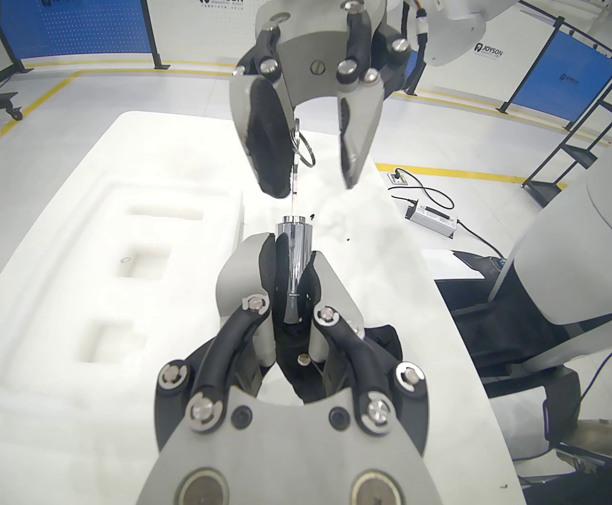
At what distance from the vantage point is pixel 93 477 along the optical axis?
0.551 feet

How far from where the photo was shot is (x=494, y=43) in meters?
2.298

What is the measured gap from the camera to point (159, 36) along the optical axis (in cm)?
211.1

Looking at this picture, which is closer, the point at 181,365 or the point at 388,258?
the point at 181,365

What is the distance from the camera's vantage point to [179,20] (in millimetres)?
2031

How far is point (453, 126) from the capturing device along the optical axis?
233.7 centimetres

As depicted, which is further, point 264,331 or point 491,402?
point 491,402

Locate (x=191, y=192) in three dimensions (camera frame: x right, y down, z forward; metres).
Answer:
(-0.155, -0.099, 0.347)

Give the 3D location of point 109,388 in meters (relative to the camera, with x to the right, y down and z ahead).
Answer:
(-0.168, 0.120, 0.197)

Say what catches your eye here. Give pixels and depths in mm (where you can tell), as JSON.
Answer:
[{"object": "lock", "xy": [294, 257], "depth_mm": 110}, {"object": "thin wire key ring", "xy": [307, 152]}]

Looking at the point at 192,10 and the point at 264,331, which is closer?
the point at 264,331

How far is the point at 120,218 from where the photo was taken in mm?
301

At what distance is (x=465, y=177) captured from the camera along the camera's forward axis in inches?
69.58

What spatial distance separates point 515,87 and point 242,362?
14.816 ft

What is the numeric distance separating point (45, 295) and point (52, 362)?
88mm

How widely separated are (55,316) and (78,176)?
0.259 metres

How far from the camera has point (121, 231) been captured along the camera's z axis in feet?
0.951

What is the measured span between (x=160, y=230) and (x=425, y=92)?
3.786m
